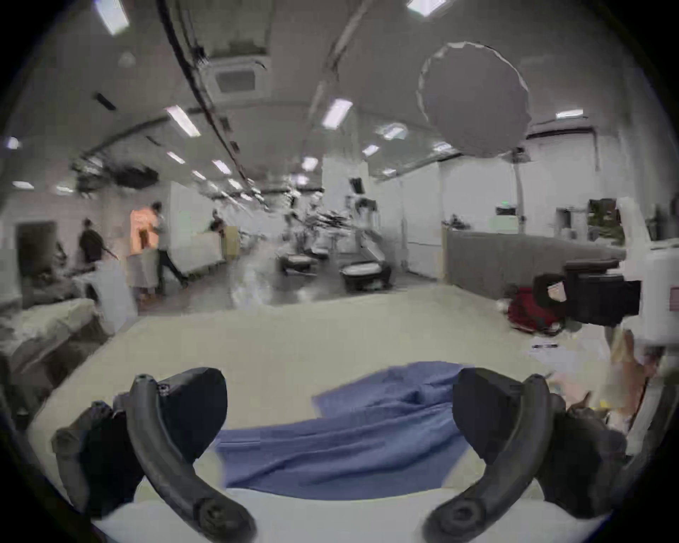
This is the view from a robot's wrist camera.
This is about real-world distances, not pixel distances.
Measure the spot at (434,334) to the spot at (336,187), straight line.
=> 600.5 cm
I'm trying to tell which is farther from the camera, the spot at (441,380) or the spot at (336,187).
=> The spot at (336,187)
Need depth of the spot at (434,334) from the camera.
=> 65.9 cm
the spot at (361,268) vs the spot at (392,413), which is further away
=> The spot at (361,268)
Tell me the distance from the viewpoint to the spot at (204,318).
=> 87.4 cm
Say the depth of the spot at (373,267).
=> 268.8 cm
